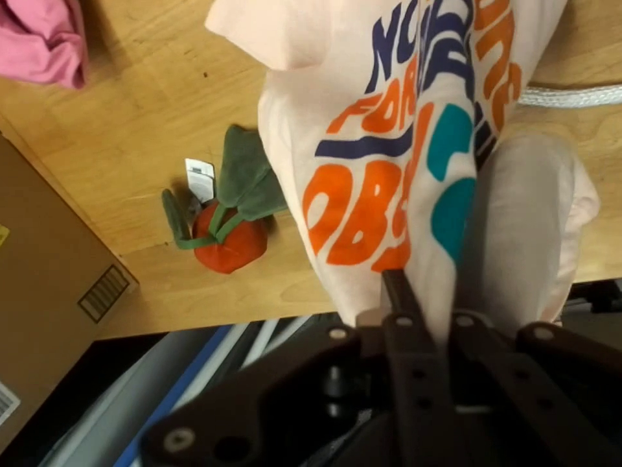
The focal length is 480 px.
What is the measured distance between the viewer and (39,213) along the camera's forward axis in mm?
584

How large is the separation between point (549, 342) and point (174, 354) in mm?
1416

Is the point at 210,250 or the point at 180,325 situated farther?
the point at 180,325

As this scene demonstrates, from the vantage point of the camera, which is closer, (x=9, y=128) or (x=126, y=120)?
(x=126, y=120)

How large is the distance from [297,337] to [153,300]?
623 millimetres

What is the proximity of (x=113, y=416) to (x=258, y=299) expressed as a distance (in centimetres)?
83.9

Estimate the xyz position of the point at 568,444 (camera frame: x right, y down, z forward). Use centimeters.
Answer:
(4.1, 3.4, 7.5)

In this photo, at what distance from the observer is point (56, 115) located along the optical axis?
0.529m

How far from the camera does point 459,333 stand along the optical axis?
4.80 inches

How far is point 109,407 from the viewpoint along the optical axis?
1.219m

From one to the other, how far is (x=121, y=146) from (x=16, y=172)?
0.148 metres

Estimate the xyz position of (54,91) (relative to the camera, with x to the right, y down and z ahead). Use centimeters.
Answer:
(-27.1, -15.0, 50.9)

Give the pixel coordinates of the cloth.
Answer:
[363,194]

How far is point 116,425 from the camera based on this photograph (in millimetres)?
1240

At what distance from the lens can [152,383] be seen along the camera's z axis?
52.84 inches

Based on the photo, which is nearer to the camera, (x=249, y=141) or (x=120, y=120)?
(x=249, y=141)

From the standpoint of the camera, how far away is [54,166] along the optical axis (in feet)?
1.899

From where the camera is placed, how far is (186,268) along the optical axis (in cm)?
63.1
